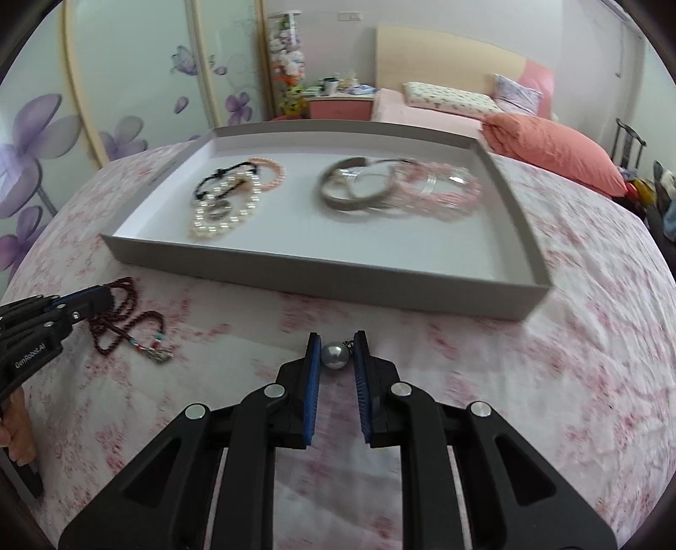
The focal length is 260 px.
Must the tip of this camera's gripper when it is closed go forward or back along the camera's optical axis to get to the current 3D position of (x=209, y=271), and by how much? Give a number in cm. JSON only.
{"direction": "forward", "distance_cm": 2.0}

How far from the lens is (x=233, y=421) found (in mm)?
63

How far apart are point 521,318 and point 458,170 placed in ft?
0.52

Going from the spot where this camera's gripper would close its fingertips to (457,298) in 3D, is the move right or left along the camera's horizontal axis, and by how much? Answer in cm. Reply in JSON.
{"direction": "right", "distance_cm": 6.0}

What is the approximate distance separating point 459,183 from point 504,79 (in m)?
2.00

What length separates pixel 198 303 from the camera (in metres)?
0.15

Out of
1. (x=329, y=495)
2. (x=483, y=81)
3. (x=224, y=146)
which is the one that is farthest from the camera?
(x=483, y=81)

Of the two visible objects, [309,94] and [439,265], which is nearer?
[439,265]

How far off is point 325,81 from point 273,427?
2108mm

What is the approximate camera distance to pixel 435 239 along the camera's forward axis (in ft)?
0.57

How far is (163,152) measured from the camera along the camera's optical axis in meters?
0.34

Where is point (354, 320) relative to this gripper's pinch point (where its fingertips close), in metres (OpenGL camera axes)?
(0.008, 0.012, -0.009)

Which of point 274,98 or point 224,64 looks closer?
point 224,64

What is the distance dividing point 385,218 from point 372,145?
120 millimetres

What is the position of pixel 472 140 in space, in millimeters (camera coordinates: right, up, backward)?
(147, 146, -230)

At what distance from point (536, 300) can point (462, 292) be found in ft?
0.16

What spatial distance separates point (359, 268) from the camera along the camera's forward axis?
0.12 m

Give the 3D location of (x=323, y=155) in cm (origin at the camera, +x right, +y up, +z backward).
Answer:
(-1.5, 12.7, -25.7)

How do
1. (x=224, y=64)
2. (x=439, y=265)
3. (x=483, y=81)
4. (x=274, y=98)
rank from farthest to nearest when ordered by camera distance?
(x=274, y=98) → (x=483, y=81) → (x=224, y=64) → (x=439, y=265)

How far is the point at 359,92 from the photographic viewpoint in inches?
59.33

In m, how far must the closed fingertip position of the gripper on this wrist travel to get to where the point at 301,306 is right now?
0.03

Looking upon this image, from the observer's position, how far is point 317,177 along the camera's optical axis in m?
0.23

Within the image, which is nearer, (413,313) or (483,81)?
(413,313)

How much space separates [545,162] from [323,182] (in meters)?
1.03

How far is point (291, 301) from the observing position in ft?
0.48

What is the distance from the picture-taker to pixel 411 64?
1.39m

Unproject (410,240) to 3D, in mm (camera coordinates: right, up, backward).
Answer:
(50, 24, -174)
